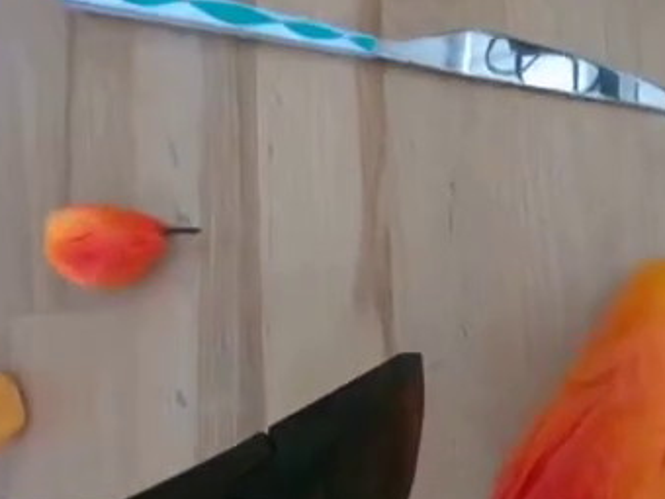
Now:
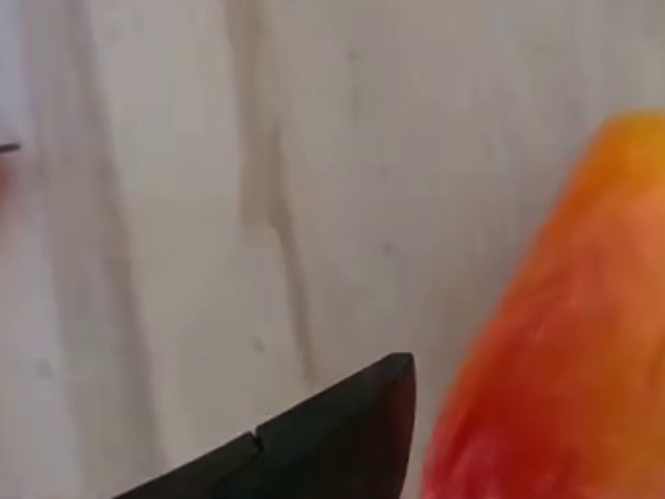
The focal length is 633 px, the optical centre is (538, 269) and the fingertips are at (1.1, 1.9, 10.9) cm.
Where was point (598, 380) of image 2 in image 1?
[628, 452]
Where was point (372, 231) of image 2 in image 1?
[453, 322]
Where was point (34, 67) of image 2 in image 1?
[211, 170]
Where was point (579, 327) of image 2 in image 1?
[617, 415]
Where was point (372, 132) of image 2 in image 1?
[460, 245]
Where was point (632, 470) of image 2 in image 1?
out of view
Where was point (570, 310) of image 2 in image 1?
[611, 403]
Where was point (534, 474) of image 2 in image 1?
out of view
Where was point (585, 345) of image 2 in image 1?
[621, 428]
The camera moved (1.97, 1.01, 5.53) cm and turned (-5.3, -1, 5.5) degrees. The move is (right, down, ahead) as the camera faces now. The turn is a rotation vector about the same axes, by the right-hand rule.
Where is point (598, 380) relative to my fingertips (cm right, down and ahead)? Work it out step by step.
Match in image 1: (628, 452)
Lens distortion: small
With the camera's turn undone = (628, 452) rotated by (5.3, 1, -5.5) degrees = (651, 381)
Disparity in x = 651 − 598 = 53 px
Pixels from centre = 651 − 538 = 113 px
Depth = (focal length × move right − pixels from centre × move ahead) / disparity = (633 × 1.97 − 113 × 5.53) / 53 = (1247.01 − 624.89) / 53 = 622.12 / 53 = 11.7 cm
Right of the camera = (x − centre x) × depth / focal length = (598 − 538) × 11.7 / 633 = 1.1 cm
Down from the camera = (y − centre y) × depth / focal length = (380 − 269) × 11.7 / 633 = 2.1 cm
From the fingertips = (right, down, depth) − fingertips = (1.1, 2.1, 11.7) − (1.1, 1.9, 10.9) = (0.0, 0.2, 0.8) cm
Would the fingertips close on that exact spot? maybe
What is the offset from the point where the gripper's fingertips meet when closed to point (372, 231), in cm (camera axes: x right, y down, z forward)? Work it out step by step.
Match in image 1: (453, 322)
Lens distortion: small
With the camera's turn undone = (453, 322) rotated by (5.3, 1, -5.5) degrees = (467, 271)
Disparity in x = 467 − 372 = 95 px
Pixels from centre = 467 − 538 = -71 px
Depth = (focal length × move right − pixels from centre × move ahead) / disparity = (633 × 1.97 − (-71) × 5.53) / 95 = (1247.01 − (-392.63)) / 95 = 1639.64 / 95 = 17.3 cm
Right of the camera = (x − centre x) × depth / focal length = (372 − 538) × 17.3 / 633 = -4.5 cm
Down from the camera = (y − centre y) × depth / focal length = (231 − 269) × 17.3 / 633 = -1.0 cm
From the fingertips = (right, down, depth) − fingertips = (-4.5, -1.0, 17.3) − (1.1, 1.9, 10.9) = (-5.6, -2.9, 6.4) cm
Would the fingertips close on that exact spot? no
